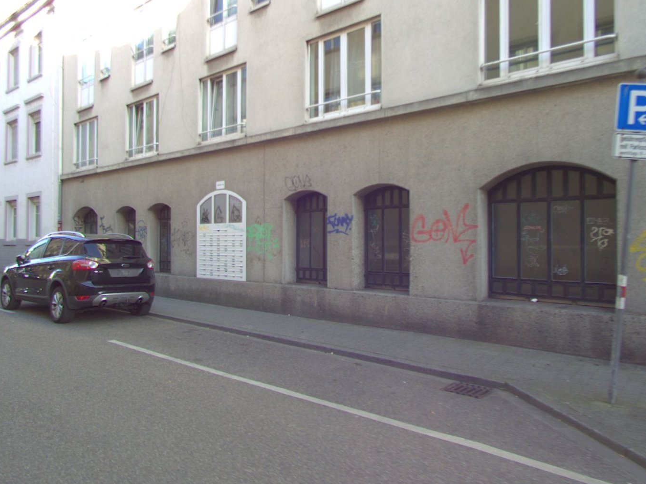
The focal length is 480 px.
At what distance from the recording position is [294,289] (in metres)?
9.24

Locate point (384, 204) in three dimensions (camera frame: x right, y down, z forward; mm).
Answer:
(1088, -649, 8465)

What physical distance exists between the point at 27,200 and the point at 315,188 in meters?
14.2

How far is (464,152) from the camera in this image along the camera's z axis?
7.09m

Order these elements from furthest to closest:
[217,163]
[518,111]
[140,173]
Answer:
[140,173] > [217,163] > [518,111]

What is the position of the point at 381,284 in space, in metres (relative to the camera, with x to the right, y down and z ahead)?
(1.03, 0.72, 8.49)

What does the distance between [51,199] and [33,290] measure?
8.23 metres

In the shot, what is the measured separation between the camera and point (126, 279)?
353 inches

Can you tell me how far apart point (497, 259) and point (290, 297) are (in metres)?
3.91

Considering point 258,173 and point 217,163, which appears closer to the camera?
point 258,173

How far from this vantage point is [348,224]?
8.44 m

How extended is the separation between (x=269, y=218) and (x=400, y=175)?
3.10 m

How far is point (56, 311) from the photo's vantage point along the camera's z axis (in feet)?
28.6

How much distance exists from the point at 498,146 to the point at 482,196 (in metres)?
0.72

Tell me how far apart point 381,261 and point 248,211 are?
117 inches

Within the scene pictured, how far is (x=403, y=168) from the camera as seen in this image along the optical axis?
7734mm

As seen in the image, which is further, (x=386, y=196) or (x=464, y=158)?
(x=386, y=196)

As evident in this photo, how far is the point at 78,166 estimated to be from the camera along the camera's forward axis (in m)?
15.6

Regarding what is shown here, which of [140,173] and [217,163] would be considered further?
[140,173]

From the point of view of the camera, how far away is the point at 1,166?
1931 centimetres

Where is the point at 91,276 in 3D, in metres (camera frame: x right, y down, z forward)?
(-4.18, 0.61, 8.51)

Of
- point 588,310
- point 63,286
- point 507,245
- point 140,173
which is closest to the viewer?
point 588,310

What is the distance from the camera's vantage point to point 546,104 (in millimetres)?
6420
